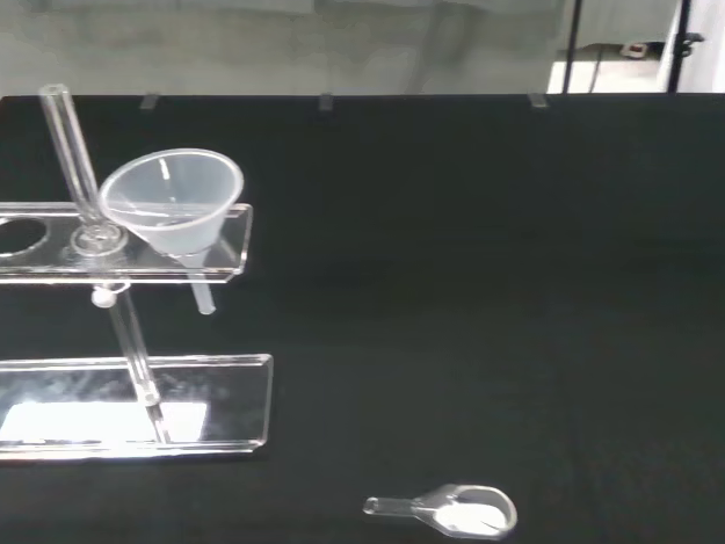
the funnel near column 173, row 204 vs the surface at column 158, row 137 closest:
The funnel near column 173, row 204
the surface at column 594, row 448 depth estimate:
0.566 m
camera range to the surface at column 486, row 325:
0.670 m
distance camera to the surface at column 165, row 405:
0.592 m
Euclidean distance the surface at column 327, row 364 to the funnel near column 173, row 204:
0.212 m
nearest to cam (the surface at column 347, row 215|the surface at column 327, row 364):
The surface at column 327, row 364
